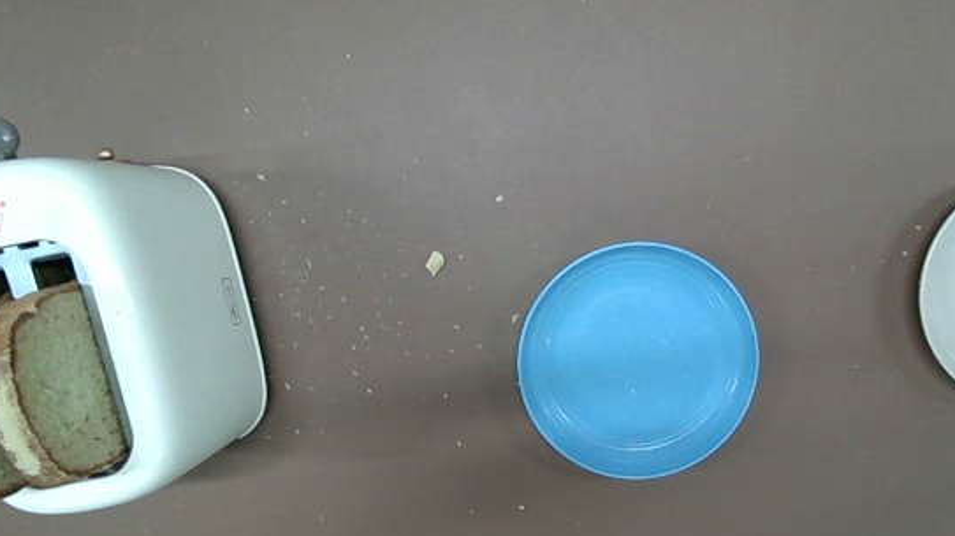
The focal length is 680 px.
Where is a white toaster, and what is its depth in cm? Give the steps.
Location: (141, 232)
Endpoints: (95, 163), (144, 495)
Apparent size = √((144 − 95)² + (495 − 163)²) = 336 px
Real size ≈ 21.1 cm
Depth = focal length × real size ÷ apparent size = 680 × 21.1 ÷ 336 = 42.7 cm
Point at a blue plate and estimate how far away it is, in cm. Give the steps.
Location: (637, 347)
Endpoints: (553, 445), (723, 275)
Apparent size = √((723 − 553)² + (445 − 275)²) = 240 px
Real size ≈ 19.9 cm
Depth = focal length × real size ÷ apparent size = 680 × 19.9 ÷ 240 = 56.4 cm
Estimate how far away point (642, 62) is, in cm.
54.9
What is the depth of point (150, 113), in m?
0.55
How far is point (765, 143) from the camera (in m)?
0.56
